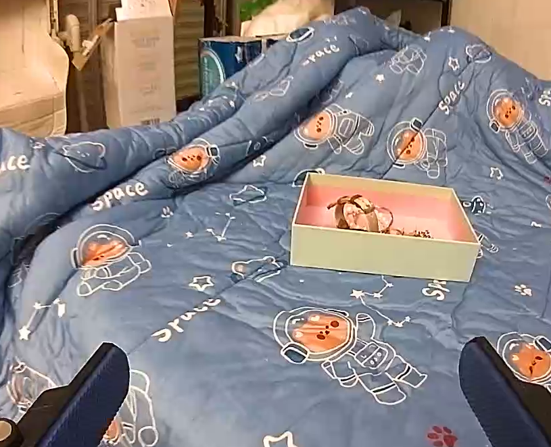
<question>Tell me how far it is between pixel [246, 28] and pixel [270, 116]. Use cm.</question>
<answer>53.0</answer>
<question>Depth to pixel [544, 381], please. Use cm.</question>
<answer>28.8</answer>
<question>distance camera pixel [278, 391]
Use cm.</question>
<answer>28.3</answer>
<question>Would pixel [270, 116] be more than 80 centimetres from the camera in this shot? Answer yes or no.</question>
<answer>no</answer>
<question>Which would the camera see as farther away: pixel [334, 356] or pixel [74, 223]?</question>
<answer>pixel [74, 223]</answer>
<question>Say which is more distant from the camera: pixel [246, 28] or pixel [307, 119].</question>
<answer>pixel [246, 28]</answer>
